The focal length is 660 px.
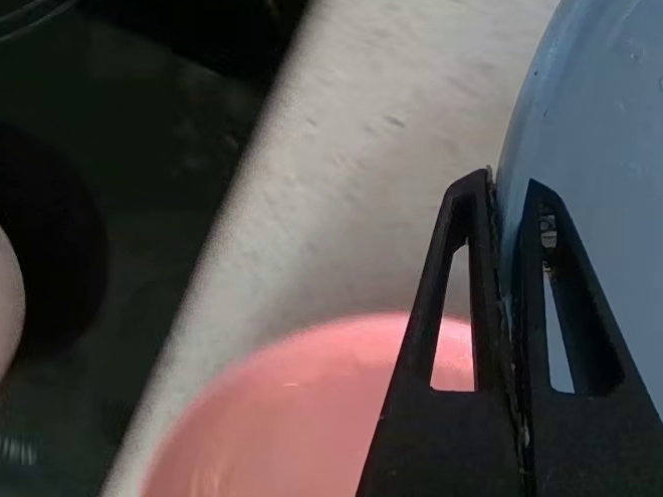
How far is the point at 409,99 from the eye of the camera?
0.816ft

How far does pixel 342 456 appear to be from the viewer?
27.8 cm

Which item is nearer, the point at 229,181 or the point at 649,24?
the point at 649,24

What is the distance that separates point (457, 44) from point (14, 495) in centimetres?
25.6

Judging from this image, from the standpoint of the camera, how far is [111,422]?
28.8 centimetres

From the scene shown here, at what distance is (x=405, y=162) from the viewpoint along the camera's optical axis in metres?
0.256

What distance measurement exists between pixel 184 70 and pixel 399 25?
81mm

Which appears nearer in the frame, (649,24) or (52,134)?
(649,24)

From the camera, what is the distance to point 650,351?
16.8 cm

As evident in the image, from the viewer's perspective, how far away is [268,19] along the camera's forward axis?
9.62 inches

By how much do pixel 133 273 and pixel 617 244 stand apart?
0.620ft

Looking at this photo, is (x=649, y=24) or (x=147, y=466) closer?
(x=649, y=24)

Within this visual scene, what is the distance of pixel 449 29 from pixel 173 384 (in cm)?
18.2

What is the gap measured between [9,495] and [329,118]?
0.204 metres

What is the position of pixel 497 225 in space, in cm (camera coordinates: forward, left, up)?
(11.5, -3.0, 0.4)

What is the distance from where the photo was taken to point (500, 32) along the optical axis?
0.241 meters

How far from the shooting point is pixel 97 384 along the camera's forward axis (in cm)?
28.4

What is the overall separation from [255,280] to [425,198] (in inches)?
3.03

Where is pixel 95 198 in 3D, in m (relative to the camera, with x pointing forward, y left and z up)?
(0.265, 0.087, 0.020)

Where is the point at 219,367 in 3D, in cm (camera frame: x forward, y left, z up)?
(28.4, 4.4, -4.9)

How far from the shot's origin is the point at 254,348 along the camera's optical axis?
284 millimetres
